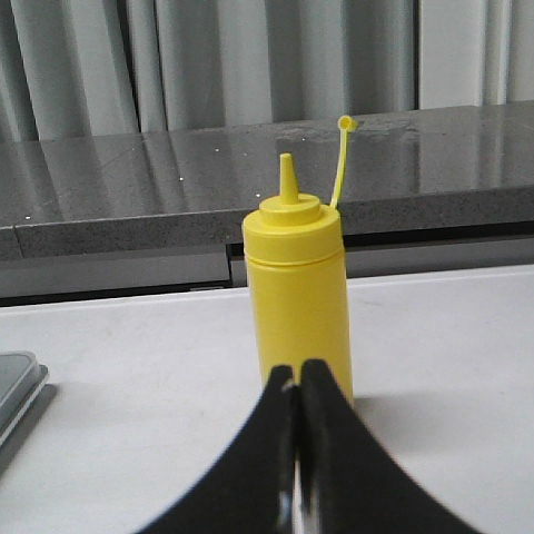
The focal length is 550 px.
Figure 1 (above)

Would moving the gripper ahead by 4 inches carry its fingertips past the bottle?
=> Nope
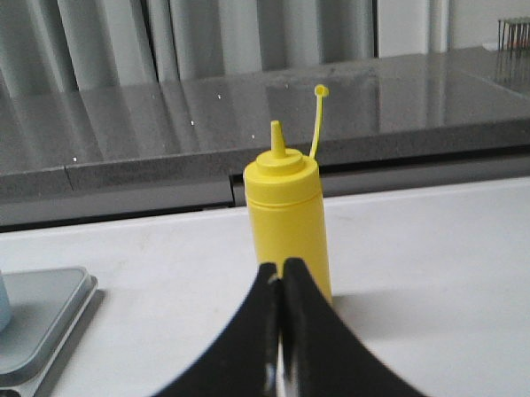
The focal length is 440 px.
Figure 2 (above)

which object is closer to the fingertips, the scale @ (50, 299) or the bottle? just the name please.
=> The bottle
